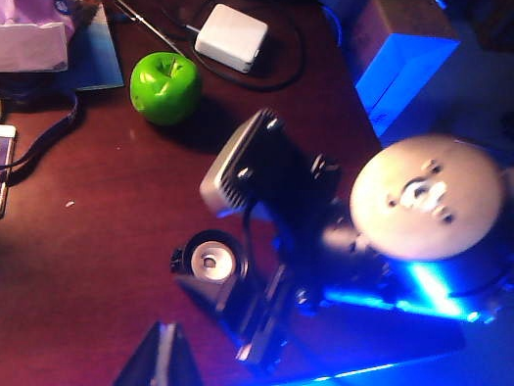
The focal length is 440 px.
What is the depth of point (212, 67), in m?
0.582
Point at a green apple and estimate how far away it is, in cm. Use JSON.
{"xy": [164, 87], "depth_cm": 46.5}
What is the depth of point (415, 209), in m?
0.195
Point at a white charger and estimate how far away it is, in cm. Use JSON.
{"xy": [230, 37], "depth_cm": 57.8}
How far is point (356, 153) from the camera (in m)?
0.547
